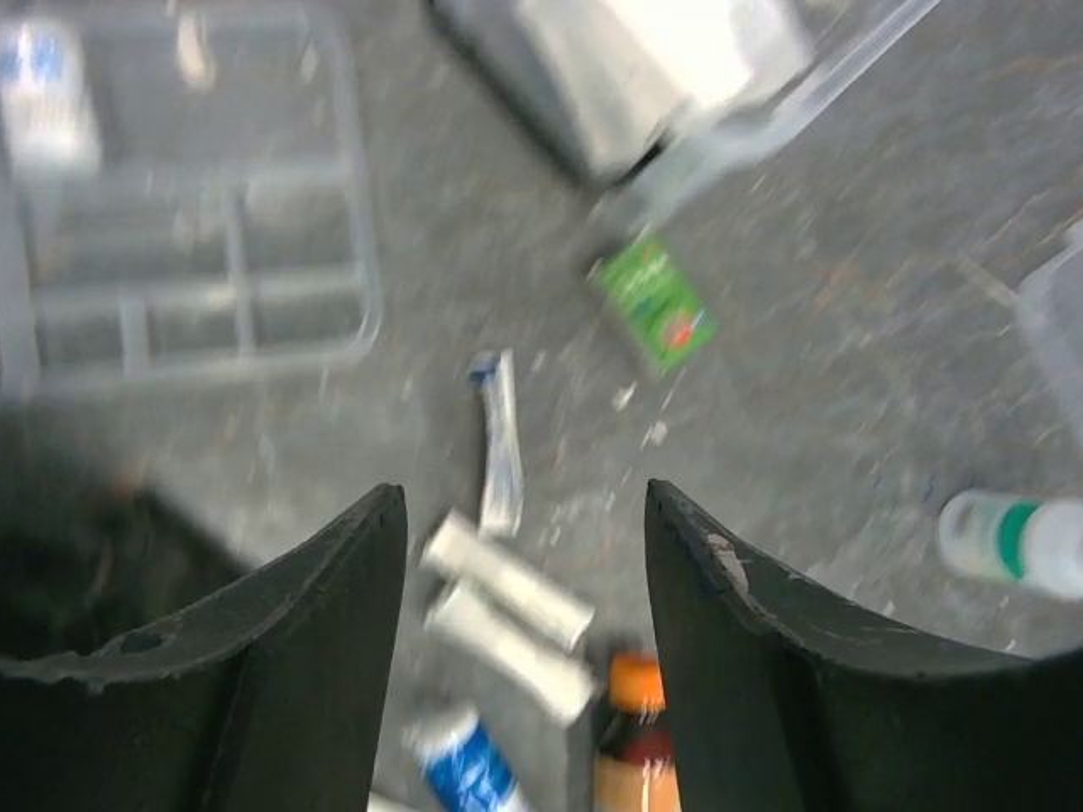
Bucketing x into two bins where bin 0 is the right half, which does the white bottle at (1051, 545) fall in, column 0 or column 1? -> Column 0.
On a mirror-reversed display of this view, which side of the white roll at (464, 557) would the white bottle at (1051, 545) show up on, left or right? -> Left.
